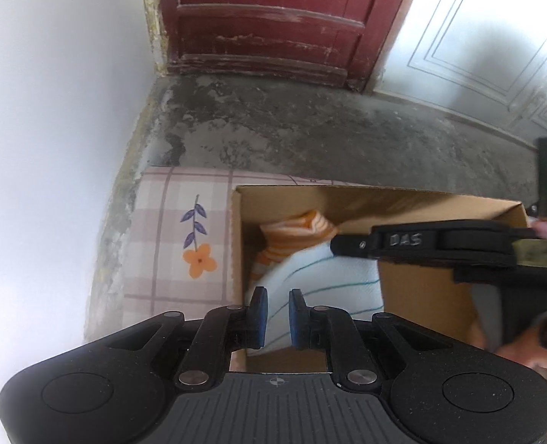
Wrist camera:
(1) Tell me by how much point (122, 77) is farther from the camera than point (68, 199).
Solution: The distance from the camera to point (122, 77) exceeds that to point (68, 199) by 0.163 metres.
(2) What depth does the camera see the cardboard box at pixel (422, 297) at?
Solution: The cardboard box at pixel (422, 297) sits 0.290 metres from the camera.
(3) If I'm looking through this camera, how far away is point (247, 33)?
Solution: In this image, the depth of point (247, 33) is roughly 0.818 metres.
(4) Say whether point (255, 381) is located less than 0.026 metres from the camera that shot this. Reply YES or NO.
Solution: NO.
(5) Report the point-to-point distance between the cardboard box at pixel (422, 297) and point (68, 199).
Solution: The 3D distance between the cardboard box at pixel (422, 297) and point (68, 199) comes to 0.676 metres.
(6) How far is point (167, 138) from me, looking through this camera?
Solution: Point (167, 138) lies at roughly 0.842 metres from the camera.
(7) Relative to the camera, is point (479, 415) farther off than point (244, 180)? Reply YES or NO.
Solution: NO.
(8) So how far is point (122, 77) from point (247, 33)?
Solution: Straight-line distance, point (122, 77) to point (247, 33): 0.439 metres.
